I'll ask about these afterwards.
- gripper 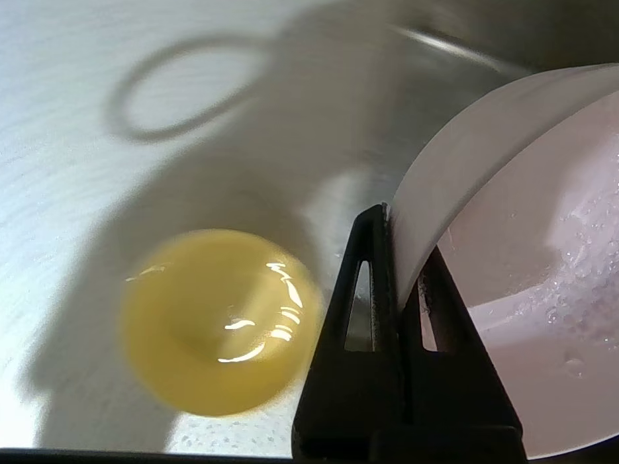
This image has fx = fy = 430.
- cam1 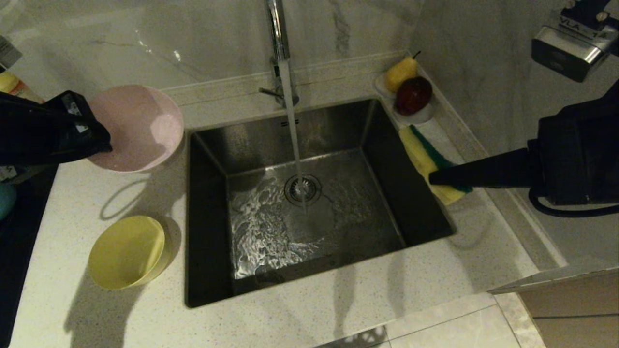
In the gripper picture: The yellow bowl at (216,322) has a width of 13 centimetres.
